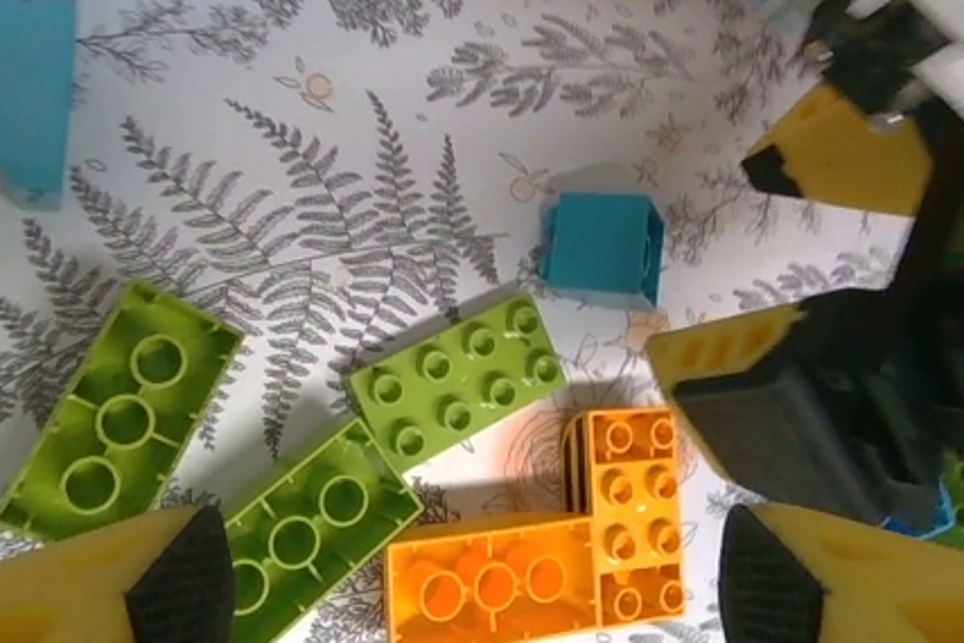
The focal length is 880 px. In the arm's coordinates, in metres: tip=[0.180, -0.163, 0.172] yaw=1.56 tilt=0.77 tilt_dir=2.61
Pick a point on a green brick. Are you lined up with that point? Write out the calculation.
Green brick: pixel (114, 443)
Where the gripper would land if lowered straight down: (218, 461)
Gap right in the image ≈ -0.028 m
Gap up in the image ≈ 0.007 m
Image right, in the arm's axes = (cos(yaw), sin(yaw)) = (cos(1.56), sin(1.56)) = (0.011, 1.000)
Image up, in the arm's axes = (-sin(yaw), cos(yaw)) = (-1.000, 0.011)
Move = gap right × image right + gap up × image up = -0.028 × (0.011, 1.000) + 0.007 × (-1.000, 0.011) = (-0.007, -0.028) m
Target = tip + move = (0.180, -0.163) + (-0.007, -0.028) = (0.173, -0.191) m
Length of the move = √((-0.007)² + (-0.028)²) = 0.029 m
Lined up (within 0.02 m)? 0.029 ≥ 0.02, so no
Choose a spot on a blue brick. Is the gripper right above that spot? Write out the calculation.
Blue brick: pixel (603, 235)
Where the gripper would land if lowered straight down: (218, 461)
Gap right in the image ≈ 0.110 m
Gap up in the image ≈ 0.064 m
Image right, in the arm's axes = (cos(yaw), sin(yaw)) = (cos(1.56), sin(1.56)) = (0.011, 1.000)
Image up, in the arm's axes = (-sin(yaw), cos(yaw)) = (-1.000, 0.011)
Move = gap right × image right + gap up × image up = 0.110 × (0.011, 1.000) + 0.064 × (-1.000, 0.011) = (-0.063, 0.111) m
Target = tip + move = (0.180, -0.163) + (-0.063, 0.111) = (0.117, -0.052) m
Length of the move = √((-0.063)² + 0.111²) = 0.128 m
Lined up (within 0.02 m)? 0.128 ≥ 0.02, so no
